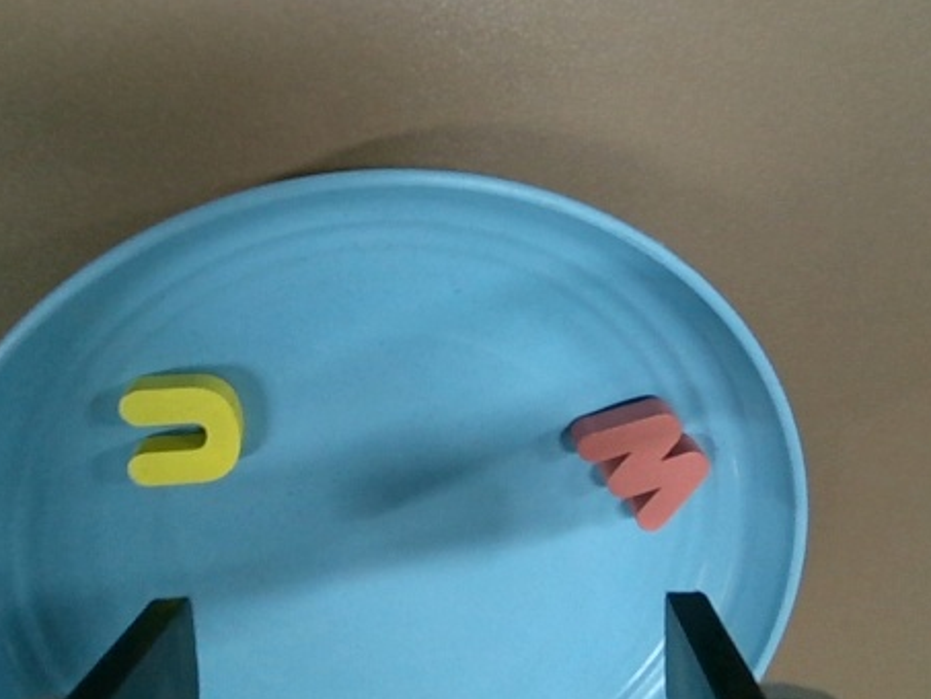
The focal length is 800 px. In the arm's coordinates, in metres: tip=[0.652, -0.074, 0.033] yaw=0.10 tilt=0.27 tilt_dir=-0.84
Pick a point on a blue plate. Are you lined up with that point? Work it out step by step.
Blue plate: at (428, 599)
Going straight down, the gripper lands at: (417, 513)
Offset right in the picture ~ 0.001 m
Offset up in the picture ~ -0.026 m
Picture right, in the arm's axes = (cos(yaw), sin(yaw)) = (cos(0.10), sin(0.10)) = (0.995, 0.100)
Picture up, in the arm's axes = (-sin(yaw), cos(yaw)) = (-0.100, 0.995)
Move = offset right * picture right + offset up * picture up = 0.001 * (0.995, 0.100) + (-0.026) * (-0.100, 0.995) = (0.004, -0.026) m
Target = tip + move = (0.652, -0.074) + (0.004, -0.026) = (0.656, -0.100) m
Distance to move = sqrt(0.004**2 + (-0.026)**2) = 0.026 m
Lined up (within 0.02 m)? 0.026 >= 0.02, so no
